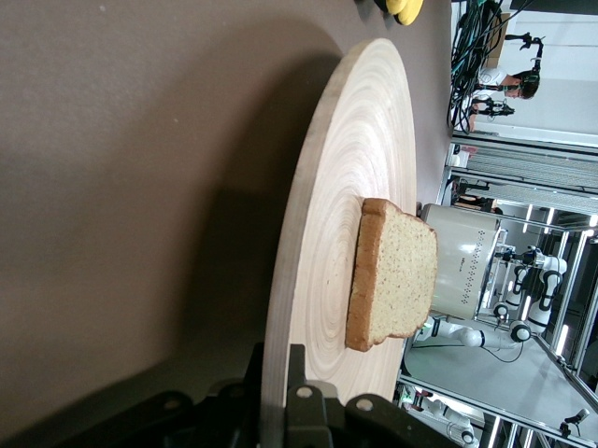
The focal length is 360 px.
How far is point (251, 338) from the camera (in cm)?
18.8
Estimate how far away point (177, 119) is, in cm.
11.1
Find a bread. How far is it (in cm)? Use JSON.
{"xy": [395, 270], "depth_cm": 27.8}
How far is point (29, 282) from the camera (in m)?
0.082
